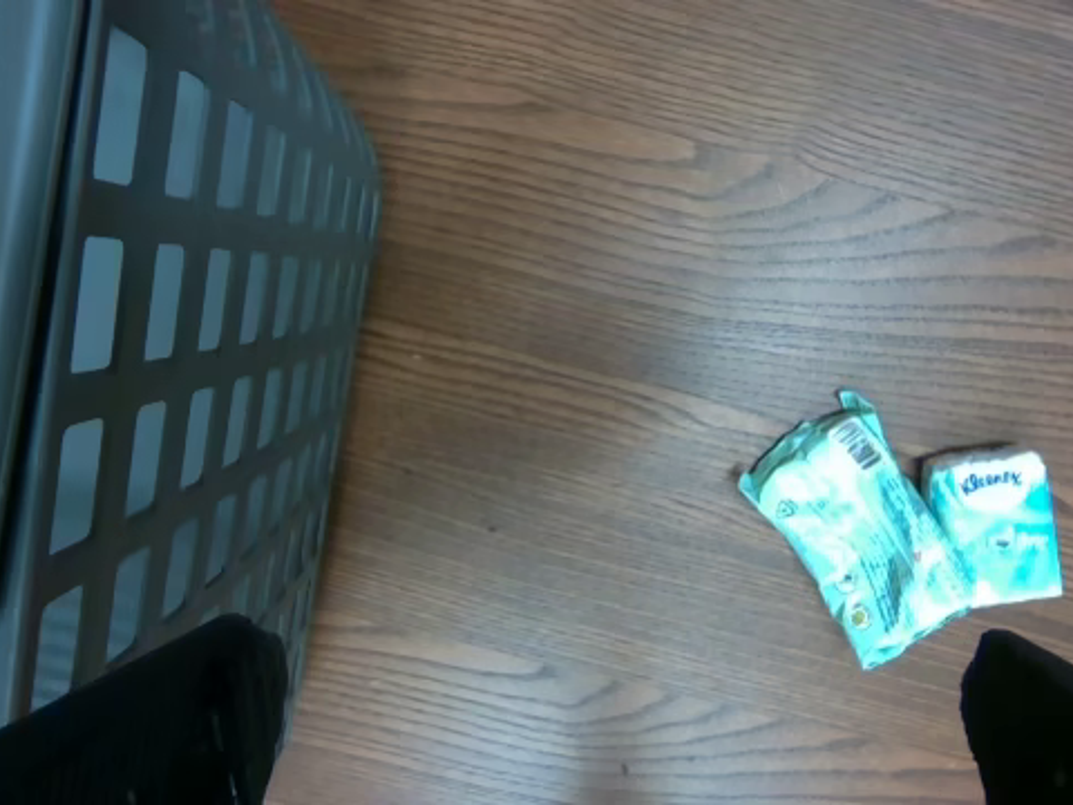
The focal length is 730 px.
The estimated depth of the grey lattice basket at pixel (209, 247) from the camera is 0.17 metres.
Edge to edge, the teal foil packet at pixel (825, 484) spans 0.06 metres.
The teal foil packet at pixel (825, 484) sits 0.36 metres from the camera.
